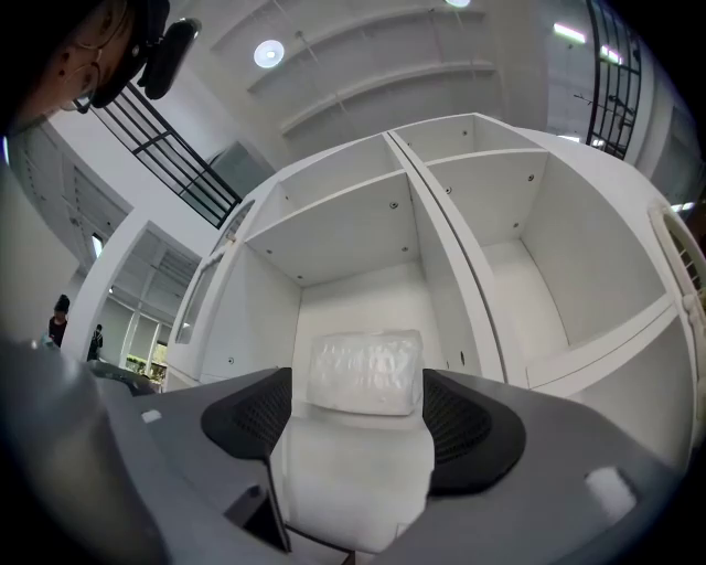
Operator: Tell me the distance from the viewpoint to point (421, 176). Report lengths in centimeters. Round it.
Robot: 22 cm
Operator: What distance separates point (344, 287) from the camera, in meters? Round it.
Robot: 0.48 m
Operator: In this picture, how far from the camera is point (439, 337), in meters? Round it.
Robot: 0.31 m
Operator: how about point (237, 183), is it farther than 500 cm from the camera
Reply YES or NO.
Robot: NO
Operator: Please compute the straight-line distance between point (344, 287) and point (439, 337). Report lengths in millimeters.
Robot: 279 mm
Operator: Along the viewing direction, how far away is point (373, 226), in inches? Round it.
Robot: 13 in
